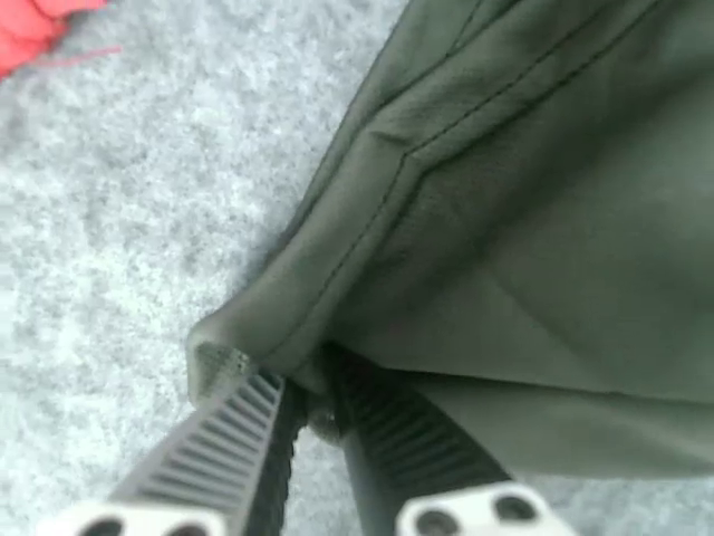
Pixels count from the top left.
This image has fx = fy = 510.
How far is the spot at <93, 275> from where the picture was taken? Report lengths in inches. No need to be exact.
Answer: 4 in.
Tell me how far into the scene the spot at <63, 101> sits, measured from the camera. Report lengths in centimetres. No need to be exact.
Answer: 9 cm.
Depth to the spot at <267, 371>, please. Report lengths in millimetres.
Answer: 111 mm.
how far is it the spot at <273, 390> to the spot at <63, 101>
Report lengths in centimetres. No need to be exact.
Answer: 7 cm.
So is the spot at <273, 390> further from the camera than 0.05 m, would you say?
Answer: Yes.
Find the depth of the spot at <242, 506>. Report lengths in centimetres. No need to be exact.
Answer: 8 cm.
